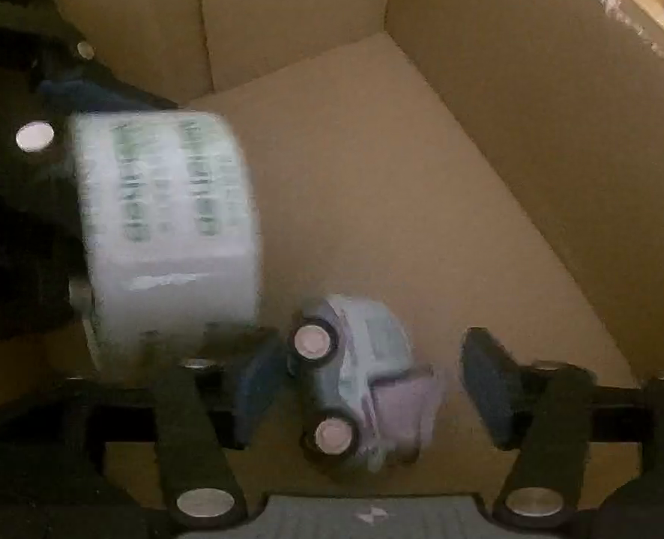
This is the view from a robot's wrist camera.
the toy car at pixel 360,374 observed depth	16.6 cm
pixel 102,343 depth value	13.5 cm
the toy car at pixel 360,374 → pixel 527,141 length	11.2 cm
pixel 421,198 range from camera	23.4 cm
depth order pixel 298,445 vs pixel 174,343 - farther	Pixel 298,445
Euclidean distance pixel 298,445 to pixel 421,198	11.3 cm
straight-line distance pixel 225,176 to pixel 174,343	4.6 cm
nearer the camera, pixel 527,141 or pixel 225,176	Pixel 225,176
